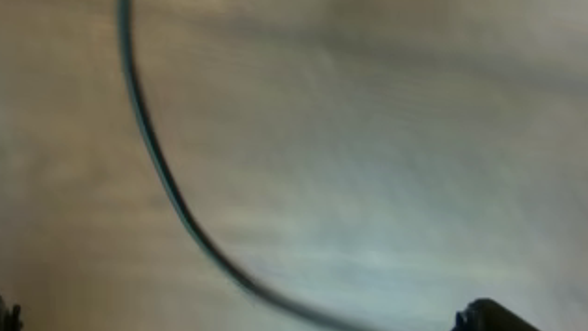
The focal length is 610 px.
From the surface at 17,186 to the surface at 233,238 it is 5 inches.
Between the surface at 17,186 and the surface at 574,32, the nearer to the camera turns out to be the surface at 574,32.
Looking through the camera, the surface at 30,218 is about 13 inches away.
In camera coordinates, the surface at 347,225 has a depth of 11 inches.
